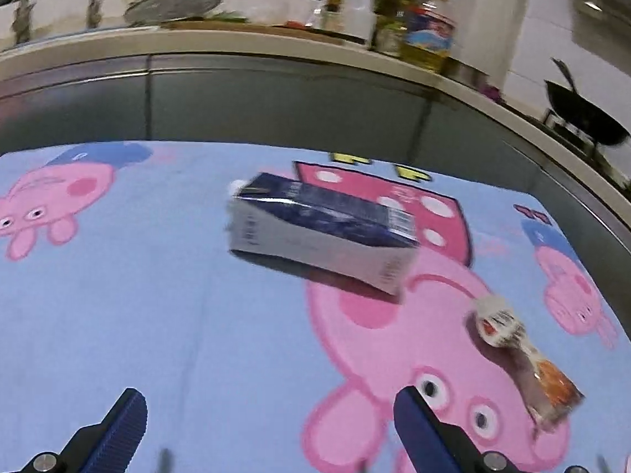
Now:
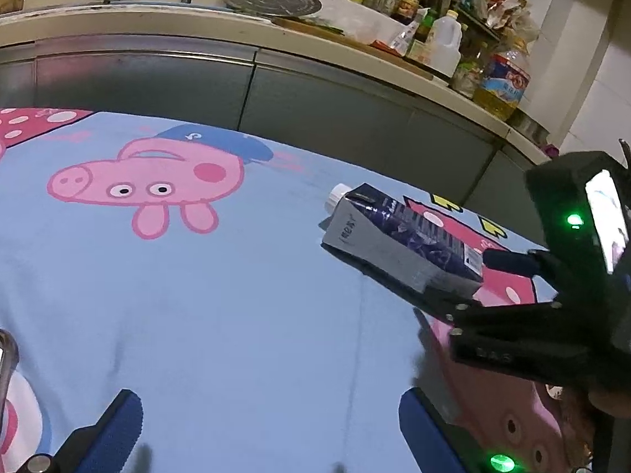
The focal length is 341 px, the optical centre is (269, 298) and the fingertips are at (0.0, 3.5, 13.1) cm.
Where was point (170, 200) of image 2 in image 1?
[41, 221]
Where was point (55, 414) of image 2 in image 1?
out of view
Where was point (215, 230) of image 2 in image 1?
[74, 239]
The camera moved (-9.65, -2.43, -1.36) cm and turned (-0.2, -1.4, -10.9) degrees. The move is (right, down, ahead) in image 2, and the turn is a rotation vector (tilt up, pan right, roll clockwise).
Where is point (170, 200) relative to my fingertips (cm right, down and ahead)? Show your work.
Match in image 1: (41, 221)
Lens distortion: too large to triangulate
Depth ~ 26.5 cm
Right of the camera ~ -8.2 cm
Down from the camera ~ -8.1 cm
Offset = (right, down, depth) - fingertips = (-8.2, -8.1, 26.5) - (0.0, 3.5, 13.1) = (-8.2, -11.6, 13.4) cm
Is that point where the fingertips would close? no
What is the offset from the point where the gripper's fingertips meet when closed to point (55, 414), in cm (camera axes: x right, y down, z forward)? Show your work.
Match in image 1: out of view, so can't triangulate
Depth ~ 14.2 cm
Right of the camera ~ -10.9 cm
Down from the camera ~ 5.9 cm
Offset = (right, down, depth) - fingertips = (-10.9, 5.9, 14.2) - (0.0, 3.5, 13.1) = (-10.9, 2.4, 1.1) cm
Is that point where the fingertips would close? no
